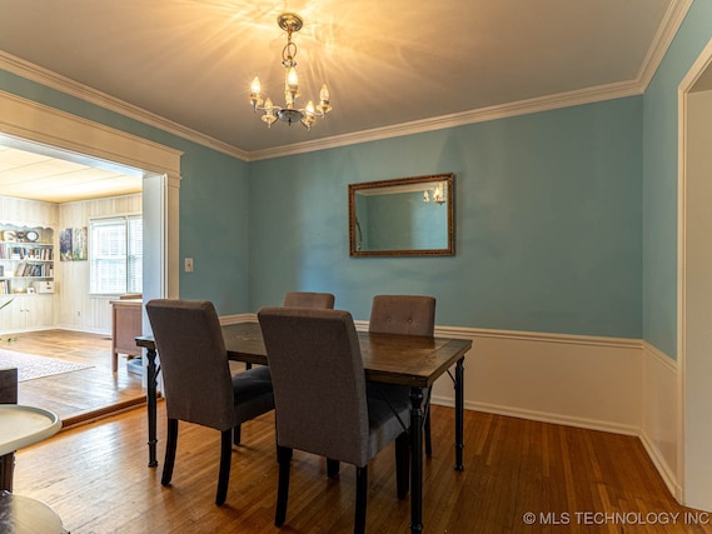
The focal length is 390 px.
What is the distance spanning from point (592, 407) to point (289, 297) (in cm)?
232

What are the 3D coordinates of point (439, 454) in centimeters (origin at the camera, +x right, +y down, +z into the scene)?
(51, 115, 238)

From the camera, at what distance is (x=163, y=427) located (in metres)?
2.76

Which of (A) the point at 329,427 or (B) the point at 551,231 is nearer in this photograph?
(A) the point at 329,427

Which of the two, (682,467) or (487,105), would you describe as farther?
(487,105)

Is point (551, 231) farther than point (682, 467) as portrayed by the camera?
Yes

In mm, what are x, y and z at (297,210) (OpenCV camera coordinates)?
(-600, -573, 3943)

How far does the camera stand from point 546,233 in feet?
9.57

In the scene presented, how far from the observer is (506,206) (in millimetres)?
3037

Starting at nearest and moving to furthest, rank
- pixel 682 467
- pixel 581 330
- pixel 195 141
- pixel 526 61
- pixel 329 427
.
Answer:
pixel 329 427 → pixel 682 467 → pixel 526 61 → pixel 581 330 → pixel 195 141

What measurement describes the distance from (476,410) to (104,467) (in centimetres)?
255

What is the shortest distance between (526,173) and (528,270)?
744mm

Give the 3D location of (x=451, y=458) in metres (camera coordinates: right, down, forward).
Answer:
(0.57, 1.14, 2.32)

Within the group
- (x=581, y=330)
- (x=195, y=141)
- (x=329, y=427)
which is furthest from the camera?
(x=195, y=141)

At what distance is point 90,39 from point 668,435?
3.77 m

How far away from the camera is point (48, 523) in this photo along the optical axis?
1071 mm

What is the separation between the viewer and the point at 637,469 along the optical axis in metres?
2.21

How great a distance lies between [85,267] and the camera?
21.9 feet

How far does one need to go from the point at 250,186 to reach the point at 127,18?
2.30 m

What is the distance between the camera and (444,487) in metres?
2.02

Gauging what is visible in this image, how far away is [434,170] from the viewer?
3.28 metres

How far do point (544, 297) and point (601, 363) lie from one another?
1.88 ft

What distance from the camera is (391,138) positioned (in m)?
3.47
